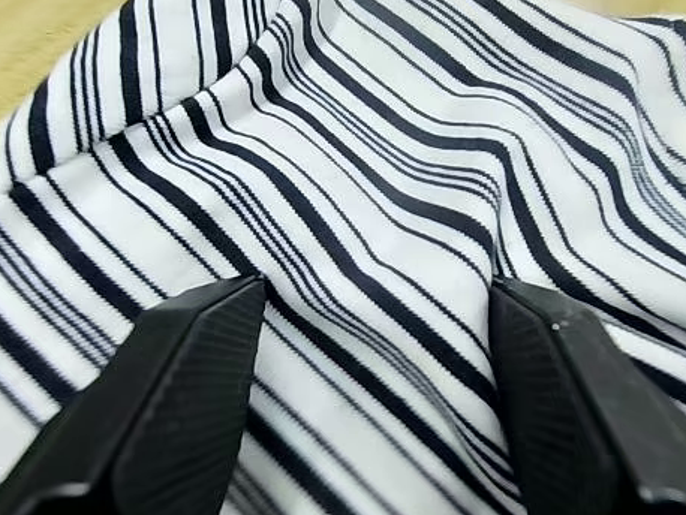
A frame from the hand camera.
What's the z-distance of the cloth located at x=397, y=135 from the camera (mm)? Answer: 115 millimeters
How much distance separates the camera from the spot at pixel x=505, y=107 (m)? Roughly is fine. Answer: 0.12 meters
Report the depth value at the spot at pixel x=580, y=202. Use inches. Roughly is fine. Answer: 4 inches
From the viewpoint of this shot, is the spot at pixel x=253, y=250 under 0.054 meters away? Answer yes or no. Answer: no
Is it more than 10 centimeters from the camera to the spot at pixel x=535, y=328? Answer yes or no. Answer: no
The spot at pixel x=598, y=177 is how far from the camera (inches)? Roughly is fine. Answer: 4 inches
